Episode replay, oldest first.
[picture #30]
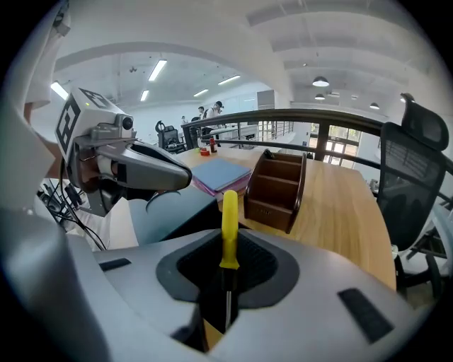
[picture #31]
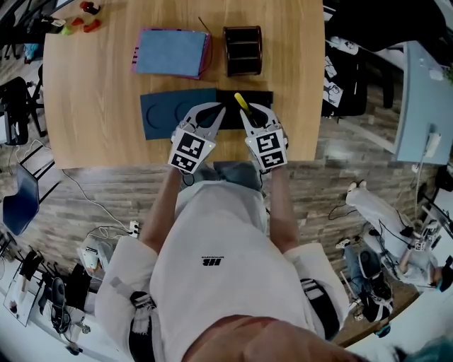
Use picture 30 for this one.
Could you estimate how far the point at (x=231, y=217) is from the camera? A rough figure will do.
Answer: 0.11m.
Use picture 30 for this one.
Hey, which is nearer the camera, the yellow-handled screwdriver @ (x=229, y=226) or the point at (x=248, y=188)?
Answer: The yellow-handled screwdriver @ (x=229, y=226).
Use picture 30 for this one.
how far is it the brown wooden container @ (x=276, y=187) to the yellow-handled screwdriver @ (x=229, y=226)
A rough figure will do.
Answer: 0.14m.
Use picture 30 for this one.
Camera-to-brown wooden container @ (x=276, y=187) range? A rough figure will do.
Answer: 0.21m.
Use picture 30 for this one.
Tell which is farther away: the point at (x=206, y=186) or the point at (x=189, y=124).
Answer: The point at (x=189, y=124).
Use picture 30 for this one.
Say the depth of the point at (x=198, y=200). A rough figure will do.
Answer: 0.20m.
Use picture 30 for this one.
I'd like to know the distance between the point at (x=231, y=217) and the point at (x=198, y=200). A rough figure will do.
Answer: 0.10m.
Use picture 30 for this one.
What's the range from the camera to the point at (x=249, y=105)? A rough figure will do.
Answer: 4.57m.
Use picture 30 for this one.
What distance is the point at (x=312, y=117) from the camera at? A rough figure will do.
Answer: 0.45m.
